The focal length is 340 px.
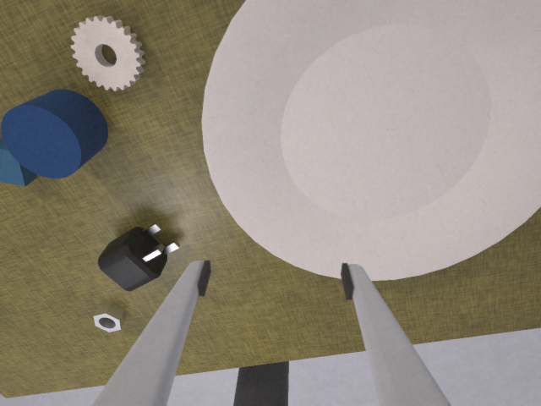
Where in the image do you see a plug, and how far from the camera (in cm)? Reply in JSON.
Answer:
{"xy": [135, 257], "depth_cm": 26.2}

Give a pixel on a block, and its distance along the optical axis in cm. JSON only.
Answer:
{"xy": [13, 169], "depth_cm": 24.8}

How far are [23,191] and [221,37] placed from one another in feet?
0.673

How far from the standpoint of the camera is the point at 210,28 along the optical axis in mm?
202

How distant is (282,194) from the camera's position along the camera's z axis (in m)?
0.251

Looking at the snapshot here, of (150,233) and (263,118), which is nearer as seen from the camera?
(263,118)

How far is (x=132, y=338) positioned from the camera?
373 mm

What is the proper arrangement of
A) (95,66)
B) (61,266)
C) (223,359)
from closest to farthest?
(95,66)
(61,266)
(223,359)

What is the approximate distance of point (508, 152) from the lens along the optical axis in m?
0.221

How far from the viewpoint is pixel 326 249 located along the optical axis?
270 mm

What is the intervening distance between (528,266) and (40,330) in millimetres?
485

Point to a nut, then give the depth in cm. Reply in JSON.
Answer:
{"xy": [112, 314], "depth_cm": 33.5}

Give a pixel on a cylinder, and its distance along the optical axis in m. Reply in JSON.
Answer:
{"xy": [54, 133], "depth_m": 0.206}

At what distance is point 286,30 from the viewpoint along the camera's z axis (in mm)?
189

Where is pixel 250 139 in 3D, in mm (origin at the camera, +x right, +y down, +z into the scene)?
(-13, -42, 227)

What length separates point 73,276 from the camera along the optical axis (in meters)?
0.325

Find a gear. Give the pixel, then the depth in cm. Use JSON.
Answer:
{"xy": [95, 59], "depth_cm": 20.8}

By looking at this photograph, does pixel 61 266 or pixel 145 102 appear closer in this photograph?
pixel 145 102

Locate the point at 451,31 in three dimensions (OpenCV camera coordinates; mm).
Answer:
(101, -96, 190)

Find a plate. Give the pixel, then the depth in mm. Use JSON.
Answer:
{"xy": [377, 129], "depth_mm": 224}

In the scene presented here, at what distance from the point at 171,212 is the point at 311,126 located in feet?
0.436

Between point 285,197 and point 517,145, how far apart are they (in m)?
0.154

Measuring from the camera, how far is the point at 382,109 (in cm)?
21.7
